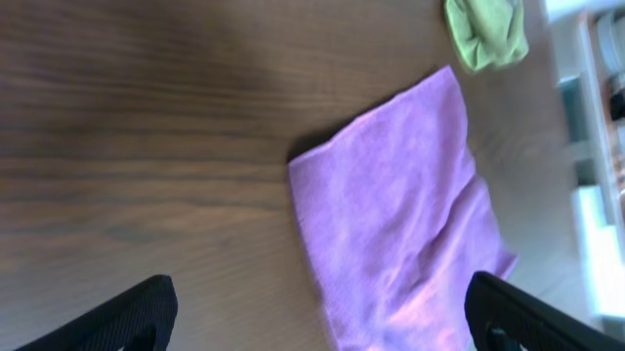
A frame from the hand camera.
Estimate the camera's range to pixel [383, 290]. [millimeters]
283 mm
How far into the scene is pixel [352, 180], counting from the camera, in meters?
0.27 m
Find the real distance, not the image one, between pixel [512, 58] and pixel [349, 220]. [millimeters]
406 mm
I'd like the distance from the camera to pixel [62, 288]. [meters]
0.15 m
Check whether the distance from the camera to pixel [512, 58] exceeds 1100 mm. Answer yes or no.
no
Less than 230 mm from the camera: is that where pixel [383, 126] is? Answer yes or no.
no
